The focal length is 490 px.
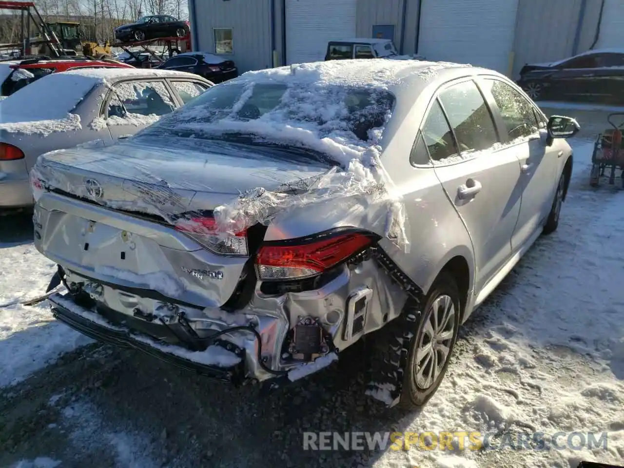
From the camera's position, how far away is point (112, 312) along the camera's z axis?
93.6 inches

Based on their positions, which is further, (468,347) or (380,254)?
(468,347)

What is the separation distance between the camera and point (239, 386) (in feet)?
6.48

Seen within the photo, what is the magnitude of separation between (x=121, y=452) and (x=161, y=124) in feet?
6.48

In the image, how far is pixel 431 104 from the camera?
2711mm

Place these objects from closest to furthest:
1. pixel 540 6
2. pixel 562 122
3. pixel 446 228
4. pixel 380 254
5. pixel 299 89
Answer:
pixel 380 254 → pixel 446 228 → pixel 299 89 → pixel 562 122 → pixel 540 6

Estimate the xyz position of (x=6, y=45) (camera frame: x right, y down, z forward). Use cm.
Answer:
(-908, -560, 1459)

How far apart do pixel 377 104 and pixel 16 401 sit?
2.55 metres

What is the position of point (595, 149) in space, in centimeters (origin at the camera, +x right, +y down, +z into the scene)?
(402, -120, 695)

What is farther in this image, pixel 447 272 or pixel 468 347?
pixel 468 347

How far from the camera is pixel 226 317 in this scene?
2020 mm

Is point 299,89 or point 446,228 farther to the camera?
point 299,89

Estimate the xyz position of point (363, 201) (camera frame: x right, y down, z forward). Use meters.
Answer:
(0.22, -0.14, 2.04)

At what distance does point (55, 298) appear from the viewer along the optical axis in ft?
8.66

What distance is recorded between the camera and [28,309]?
3557mm

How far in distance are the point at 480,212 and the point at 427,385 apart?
1.04m

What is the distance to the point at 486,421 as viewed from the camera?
2564 millimetres

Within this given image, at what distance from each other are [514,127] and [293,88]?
1.73 m

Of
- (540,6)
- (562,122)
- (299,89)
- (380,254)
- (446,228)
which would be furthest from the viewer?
(540,6)

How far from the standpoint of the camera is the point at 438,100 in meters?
2.78

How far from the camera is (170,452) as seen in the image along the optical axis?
2.36 metres

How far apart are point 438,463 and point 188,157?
6.21 ft

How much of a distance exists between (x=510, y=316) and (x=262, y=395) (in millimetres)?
1976
